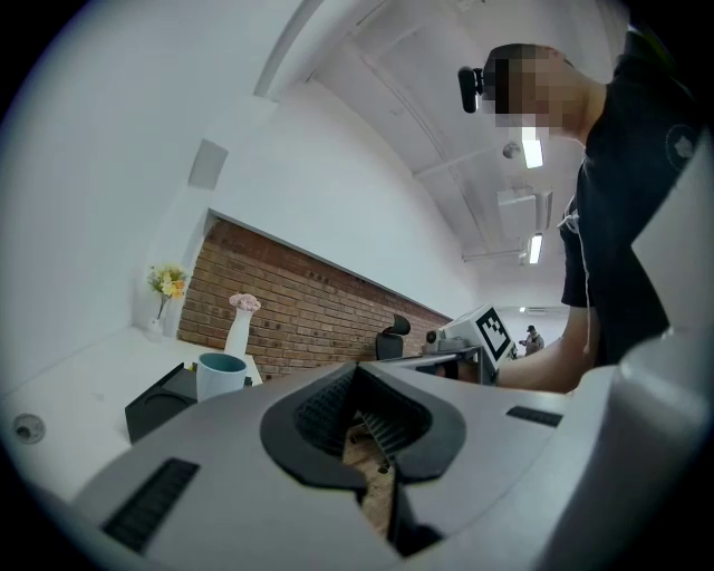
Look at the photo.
- how far away is the cup near <222, 376> from the camera in this shot
- around 0.17 m
- How far away does pixel <282, 328> sit from the point where this was shot?
- around 1.00 m
- Distance of pixel <451, 317> from the lens?
- around 2.60 m
- How much further from the camera does pixel <503, 267> appear to be than pixel <430, 205>?
- around 1.38 m
- What distance is pixel <391, 329> from the camera at?
- around 1.33 m
- distance pixel <428, 326> and the cup near <222, 376>
- around 2.49 m
